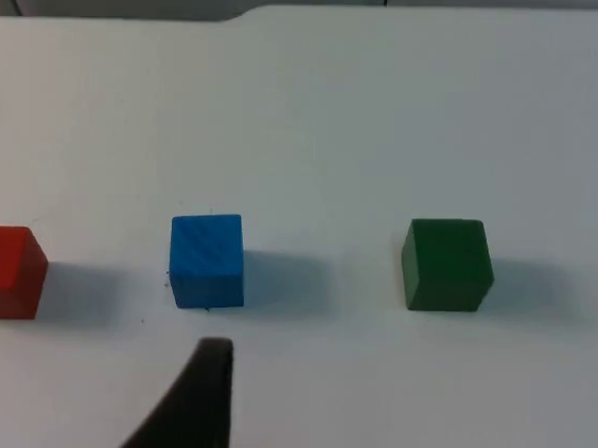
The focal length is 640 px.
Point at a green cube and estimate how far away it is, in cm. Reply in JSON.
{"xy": [446, 265], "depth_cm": 43.6}
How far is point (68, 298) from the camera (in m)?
0.483
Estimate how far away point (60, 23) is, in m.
0.670
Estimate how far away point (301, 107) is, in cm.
59.5
